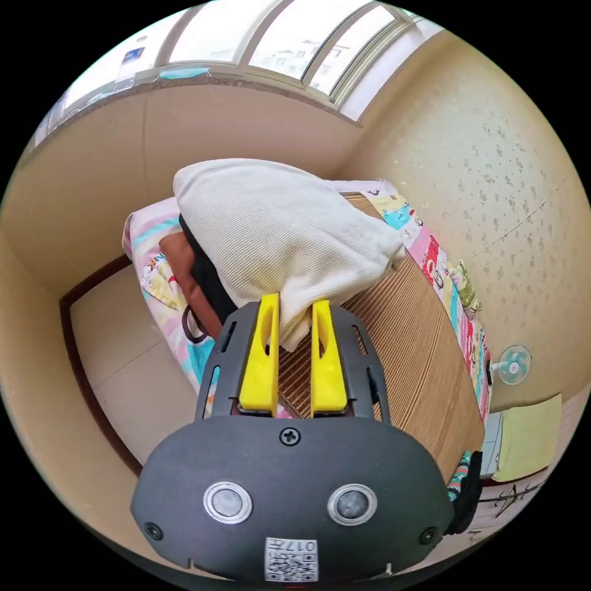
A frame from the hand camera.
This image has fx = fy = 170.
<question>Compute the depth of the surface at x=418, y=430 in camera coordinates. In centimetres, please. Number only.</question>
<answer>43.3</answer>
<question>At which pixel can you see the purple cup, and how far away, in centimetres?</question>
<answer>Not in view.</answer>
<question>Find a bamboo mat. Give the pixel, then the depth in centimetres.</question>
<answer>x=400, y=344, 53.3 centimetres</answer>
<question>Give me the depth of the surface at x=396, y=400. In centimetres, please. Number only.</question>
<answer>44.0</answer>
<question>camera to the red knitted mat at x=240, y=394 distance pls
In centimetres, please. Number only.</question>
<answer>Not in frame.</answer>
